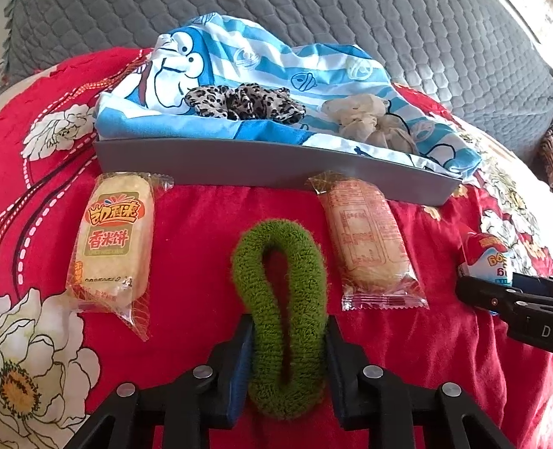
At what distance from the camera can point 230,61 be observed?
0.285 meters

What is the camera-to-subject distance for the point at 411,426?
0.044 meters

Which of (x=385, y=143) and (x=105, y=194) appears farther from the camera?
(x=385, y=143)

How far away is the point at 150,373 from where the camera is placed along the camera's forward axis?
0.310 ft

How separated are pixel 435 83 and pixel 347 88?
509 mm

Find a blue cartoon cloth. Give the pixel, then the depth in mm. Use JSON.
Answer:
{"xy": [253, 71], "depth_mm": 303}

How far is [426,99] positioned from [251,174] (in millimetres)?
490

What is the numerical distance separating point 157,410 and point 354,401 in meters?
0.059

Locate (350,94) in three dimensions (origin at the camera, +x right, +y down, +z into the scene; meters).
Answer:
(0.099, -0.182, 0.318)

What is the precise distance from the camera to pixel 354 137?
21.2 cm

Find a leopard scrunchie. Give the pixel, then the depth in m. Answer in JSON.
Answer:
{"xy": [244, 100], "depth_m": 0.199}

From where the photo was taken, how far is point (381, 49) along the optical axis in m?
0.515

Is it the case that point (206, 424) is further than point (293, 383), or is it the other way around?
point (293, 383)

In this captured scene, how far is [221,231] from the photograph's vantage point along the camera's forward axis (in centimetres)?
15.4

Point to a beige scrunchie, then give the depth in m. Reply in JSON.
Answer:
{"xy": [363, 121], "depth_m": 0.208}

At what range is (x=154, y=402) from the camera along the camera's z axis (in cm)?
6.0

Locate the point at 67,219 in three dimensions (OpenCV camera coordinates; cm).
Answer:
(-13.9, -0.8, 13.3)

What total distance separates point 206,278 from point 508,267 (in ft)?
0.666

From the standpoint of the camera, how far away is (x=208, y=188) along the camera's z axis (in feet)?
0.578
